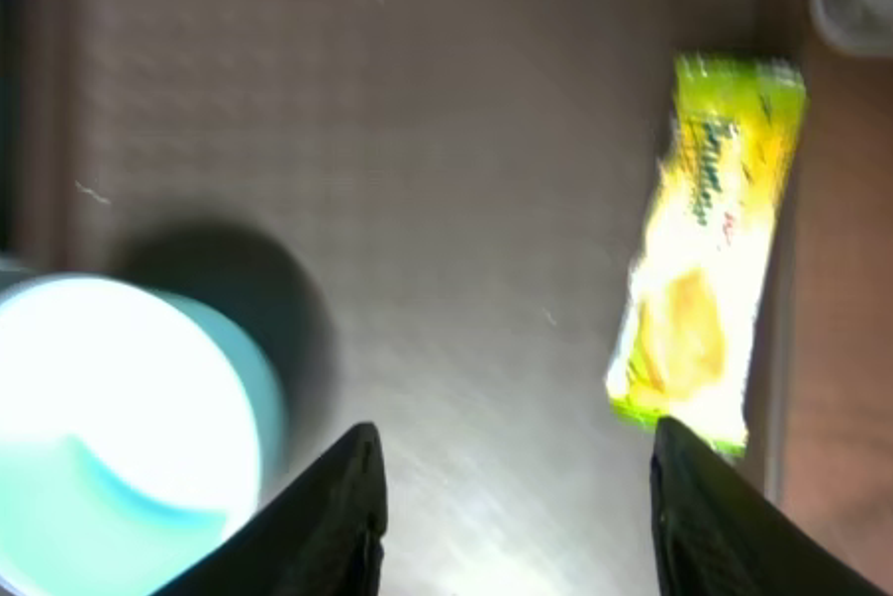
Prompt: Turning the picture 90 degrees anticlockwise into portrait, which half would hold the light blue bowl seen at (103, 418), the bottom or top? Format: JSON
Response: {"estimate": "bottom"}

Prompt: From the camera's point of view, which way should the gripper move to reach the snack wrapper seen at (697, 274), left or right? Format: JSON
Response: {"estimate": "right"}

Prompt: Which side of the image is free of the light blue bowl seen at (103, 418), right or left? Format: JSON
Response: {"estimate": "right"}

